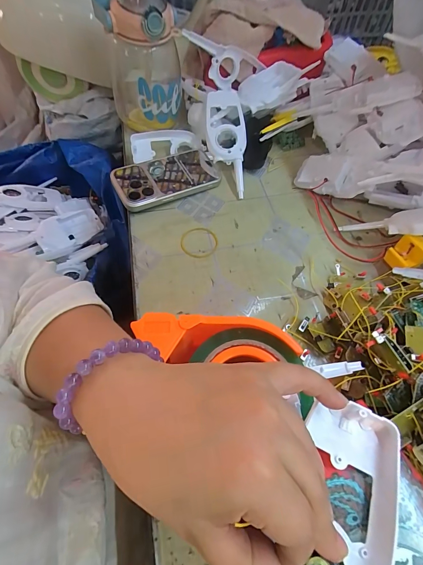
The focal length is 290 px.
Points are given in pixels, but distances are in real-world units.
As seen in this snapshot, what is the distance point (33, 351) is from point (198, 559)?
0.20m

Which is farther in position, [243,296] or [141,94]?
[141,94]

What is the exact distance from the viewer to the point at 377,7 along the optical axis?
38.32 inches

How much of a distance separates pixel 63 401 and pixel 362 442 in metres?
0.17

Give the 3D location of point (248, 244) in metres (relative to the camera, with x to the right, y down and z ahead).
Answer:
(0.049, -0.050, 0.382)

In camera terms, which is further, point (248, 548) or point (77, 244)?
point (77, 244)

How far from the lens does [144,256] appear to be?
14.51 inches

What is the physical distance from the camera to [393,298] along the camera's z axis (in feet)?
1.00

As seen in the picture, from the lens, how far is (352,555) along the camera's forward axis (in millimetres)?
152

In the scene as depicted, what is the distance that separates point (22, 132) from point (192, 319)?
0.97 m

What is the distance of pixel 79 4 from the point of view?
0.52 meters

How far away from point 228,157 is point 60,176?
38.2cm

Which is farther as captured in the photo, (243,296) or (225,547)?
(243,296)

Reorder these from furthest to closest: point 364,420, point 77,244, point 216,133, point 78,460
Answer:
point 77,244
point 216,133
point 78,460
point 364,420

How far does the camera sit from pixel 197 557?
22.1 centimetres

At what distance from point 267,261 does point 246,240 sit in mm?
41

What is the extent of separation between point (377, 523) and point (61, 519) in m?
0.22

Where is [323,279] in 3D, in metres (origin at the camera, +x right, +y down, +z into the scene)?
(0.136, -0.003, 0.354)

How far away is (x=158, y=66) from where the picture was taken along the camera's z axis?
1.765 feet

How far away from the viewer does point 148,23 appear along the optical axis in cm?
37.0

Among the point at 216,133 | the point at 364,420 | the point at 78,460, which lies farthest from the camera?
the point at 216,133

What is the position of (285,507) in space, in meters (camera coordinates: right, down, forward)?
(0.028, 0.086, 0.113)

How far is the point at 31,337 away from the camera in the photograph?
21.5 cm
